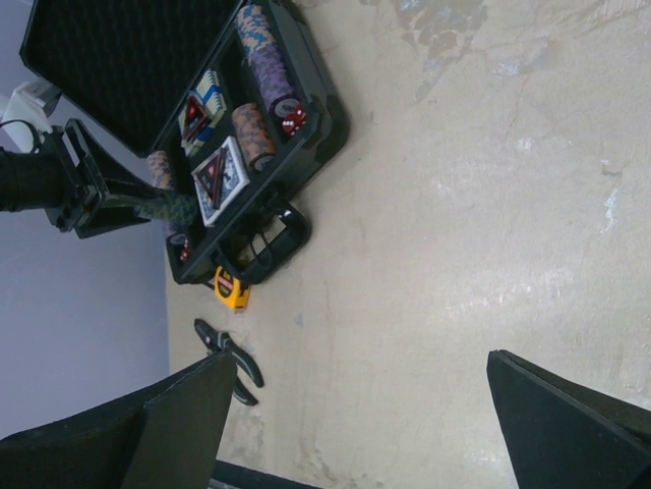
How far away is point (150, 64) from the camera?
0.60m

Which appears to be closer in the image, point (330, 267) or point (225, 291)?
point (330, 267)

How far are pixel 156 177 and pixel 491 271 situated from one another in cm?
48.5

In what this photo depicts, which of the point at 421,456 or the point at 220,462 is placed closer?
the point at 421,456

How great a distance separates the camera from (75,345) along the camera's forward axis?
675 millimetres

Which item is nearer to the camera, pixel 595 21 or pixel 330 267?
pixel 595 21

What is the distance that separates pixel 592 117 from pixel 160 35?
512mm

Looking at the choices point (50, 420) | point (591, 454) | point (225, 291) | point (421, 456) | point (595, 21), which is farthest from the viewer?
point (50, 420)

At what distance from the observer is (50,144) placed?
0.47 m

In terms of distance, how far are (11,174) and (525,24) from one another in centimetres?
46.9

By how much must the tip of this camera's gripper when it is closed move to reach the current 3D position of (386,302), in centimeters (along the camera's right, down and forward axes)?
(4.6, 1.6, 26.9)

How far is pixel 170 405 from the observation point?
0.10 m

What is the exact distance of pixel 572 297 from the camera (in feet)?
0.96

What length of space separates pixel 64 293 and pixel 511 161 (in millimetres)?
643

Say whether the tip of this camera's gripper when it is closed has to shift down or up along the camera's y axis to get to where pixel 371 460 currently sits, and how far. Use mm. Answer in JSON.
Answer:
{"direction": "down", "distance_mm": 171}

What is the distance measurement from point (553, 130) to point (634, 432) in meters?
0.29

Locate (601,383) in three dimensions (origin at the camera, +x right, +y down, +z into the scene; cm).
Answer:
(18.4, 9.3, 27.5)

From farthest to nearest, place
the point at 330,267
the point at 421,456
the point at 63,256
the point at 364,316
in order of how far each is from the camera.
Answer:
the point at 63,256
the point at 330,267
the point at 364,316
the point at 421,456

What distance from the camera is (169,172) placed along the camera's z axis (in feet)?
2.08

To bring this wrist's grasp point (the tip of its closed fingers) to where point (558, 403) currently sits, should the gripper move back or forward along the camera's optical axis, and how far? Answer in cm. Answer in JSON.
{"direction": "back", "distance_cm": 5.6}

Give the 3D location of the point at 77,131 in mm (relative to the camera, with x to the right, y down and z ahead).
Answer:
(-259, -118, 488)

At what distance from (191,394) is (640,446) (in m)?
0.09

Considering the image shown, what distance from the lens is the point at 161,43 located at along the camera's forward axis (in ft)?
1.90

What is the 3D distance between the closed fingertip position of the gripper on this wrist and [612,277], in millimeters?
220

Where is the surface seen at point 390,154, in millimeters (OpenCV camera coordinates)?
(62, -85, 416)

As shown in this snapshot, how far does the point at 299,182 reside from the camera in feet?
1.60

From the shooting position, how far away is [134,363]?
72.3cm
